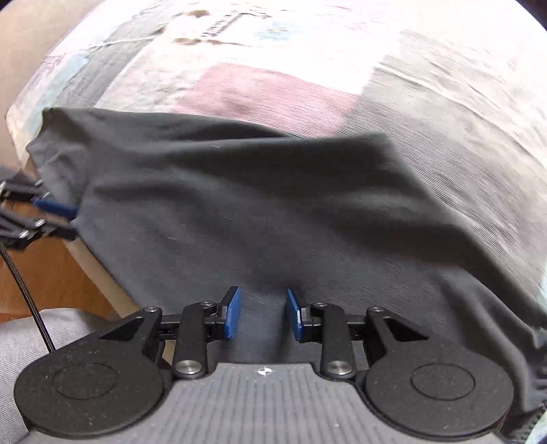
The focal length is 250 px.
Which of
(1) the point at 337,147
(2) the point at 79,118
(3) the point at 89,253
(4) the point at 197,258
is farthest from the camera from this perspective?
(2) the point at 79,118

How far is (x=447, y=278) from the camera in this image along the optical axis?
0.15 m

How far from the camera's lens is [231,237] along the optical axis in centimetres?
18.4

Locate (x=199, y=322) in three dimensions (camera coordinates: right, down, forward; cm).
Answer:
(-2.4, 3.1, 8.6)

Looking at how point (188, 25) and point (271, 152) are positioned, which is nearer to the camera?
point (271, 152)

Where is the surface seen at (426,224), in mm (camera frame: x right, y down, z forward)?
(112, -8, 152)

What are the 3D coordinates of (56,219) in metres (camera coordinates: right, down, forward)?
(-0.229, -0.017, 0.210)

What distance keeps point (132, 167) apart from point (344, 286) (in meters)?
0.21

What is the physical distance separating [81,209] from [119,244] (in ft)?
0.28

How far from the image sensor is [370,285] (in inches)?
6.31

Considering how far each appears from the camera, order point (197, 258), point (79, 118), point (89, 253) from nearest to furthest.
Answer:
point (197, 258), point (89, 253), point (79, 118)

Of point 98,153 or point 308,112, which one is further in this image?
point 98,153

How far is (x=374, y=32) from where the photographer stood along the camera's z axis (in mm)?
220

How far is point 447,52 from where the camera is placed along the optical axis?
193 millimetres

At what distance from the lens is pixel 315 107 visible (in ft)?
0.68

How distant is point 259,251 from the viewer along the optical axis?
0.18 metres

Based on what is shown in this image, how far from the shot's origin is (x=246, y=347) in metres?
0.17

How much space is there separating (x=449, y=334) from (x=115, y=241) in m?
0.29

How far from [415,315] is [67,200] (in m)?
0.37

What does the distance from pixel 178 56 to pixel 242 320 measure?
333mm

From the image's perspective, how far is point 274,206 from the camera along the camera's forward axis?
181 mm

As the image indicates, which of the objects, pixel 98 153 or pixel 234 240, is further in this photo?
pixel 98 153

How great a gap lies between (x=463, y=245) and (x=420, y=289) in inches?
1.83
